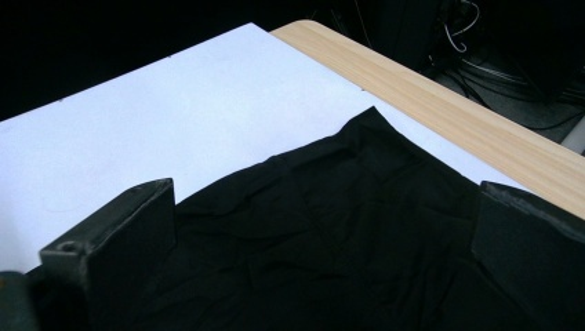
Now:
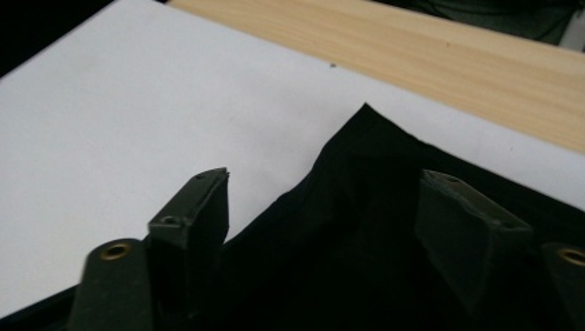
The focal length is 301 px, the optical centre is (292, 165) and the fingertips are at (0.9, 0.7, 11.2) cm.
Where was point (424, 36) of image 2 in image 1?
[420, 88]
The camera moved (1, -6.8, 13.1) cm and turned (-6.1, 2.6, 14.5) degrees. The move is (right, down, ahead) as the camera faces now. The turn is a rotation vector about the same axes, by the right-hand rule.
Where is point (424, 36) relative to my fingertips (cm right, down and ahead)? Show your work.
In image 1: (420, 88)
Lens distortion: small
Corrected for the turn = (420, 88) rotated by (6.1, -2.6, -14.5) degrees = (381, 26)
Parallax in x = 381 - 424 = -43 px
Pixels from centre = 381 - 292 = 89 px
Depth = (focal length * move right - pixels from centre * move ahead) / parallax = (301 * 1 - 89 * 13.1) / (-43) = (301 - 1165.9) / (-43) = -864.9 / (-43) = 20.1 cm
Right of the camera = (x - centre x) * depth / focal length = (424 - 292) * 20.1 / 301 = 8.8 cm
Down from the camera = (y - centre y) * depth / focal length = (36 - 165) * 20.1 / 301 = -8.6 cm
From the fingertips = (right, down, depth) - fingertips = (8.8, -8.6, 20.1) - (0.9, 0.7, 11.2) = (7.9, -9.3, 8.9) cm
Between the fingers? no
